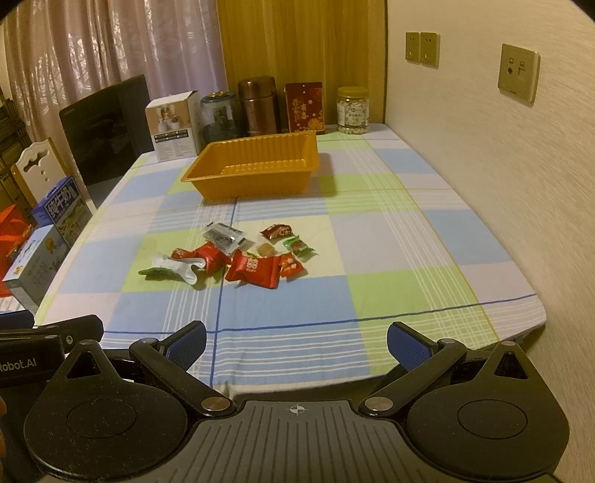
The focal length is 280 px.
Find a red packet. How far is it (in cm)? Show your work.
Pixel: (261, 272)
Edges: (231, 265), (279, 273)
Size in the image = √((279 - 231)² + (273 - 265)²) = 49 px
Physical size ≈ 6.7 cm
Distance = focal length × physical size / size in the image = 280 × 6.7 / 49 = 38.3 cm
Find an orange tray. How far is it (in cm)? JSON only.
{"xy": [242, 173], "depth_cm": 49.4}
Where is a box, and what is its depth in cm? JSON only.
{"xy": [172, 116], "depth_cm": 64.7}
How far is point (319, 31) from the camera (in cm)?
62.5
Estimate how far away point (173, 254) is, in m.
0.41
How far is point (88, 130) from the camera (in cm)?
76.5
